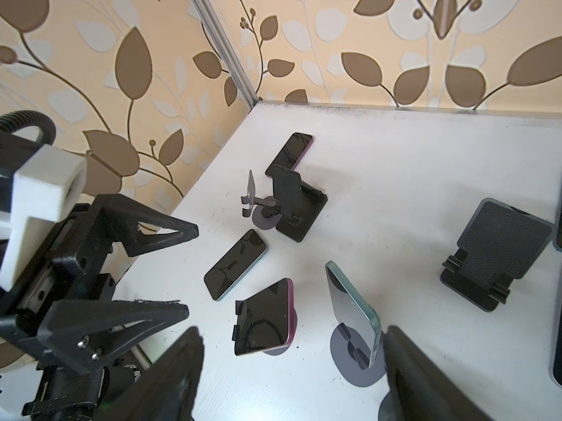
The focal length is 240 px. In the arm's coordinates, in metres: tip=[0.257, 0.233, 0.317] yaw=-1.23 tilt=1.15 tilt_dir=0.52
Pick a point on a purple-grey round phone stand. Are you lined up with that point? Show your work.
Purple-grey round phone stand: pixel (360, 378)
Where the gripper would land if lowered vertically: (372, 382)
Error right in the picture ≈ -0.014 m
Error up in the picture ≈ 0.005 m
Picture right, in the arm's axes = (cos(yaw), sin(yaw)) = (cos(-1.23), sin(-1.23)) = (0.334, -0.942)
Picture up, in the arm's axes = (-sin(yaw), cos(yaw)) = (0.942, 0.334)
Move = error right * picture right + error up * picture up = -0.014 * (0.334, -0.942) + 0.005 * (0.942, 0.334) = (0.000, 0.015) m
New position = tip + move = (0.257, 0.233) + (0.000, 0.015) = (0.257, 0.248) m
Length of the move = sqrt(0.000^2 + 0.015^2) = 0.015 m
Lined up (within 0.02 m)? 0.015 < 0.02, so yes
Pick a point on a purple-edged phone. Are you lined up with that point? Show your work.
Purple-edged phone: pixel (265, 328)
Where the gripper would land if lowered vertically: (372, 382)
Error right in the picture ≈ -0.112 m
Error up in the picture ≈ 0.049 m
Picture right, in the arm's axes = (cos(yaw), sin(yaw)) = (cos(-1.23), sin(-1.23)) = (0.334, -0.942)
Picture up, in the arm's axes = (-sin(yaw), cos(yaw)) = (0.942, 0.334)
Move = error right * picture right + error up * picture up = -0.112 * (0.334, -0.942) + 0.049 * (0.942, 0.334) = (0.009, 0.122) m
New position = tip + move = (0.257, 0.233) + (0.009, 0.122) = (0.266, 0.355) m
Length of the move = sqrt(0.009^2 + 0.122^2) = 0.122 m
Lined up (within 0.02 m)? 0.122 >= 0.02, so no
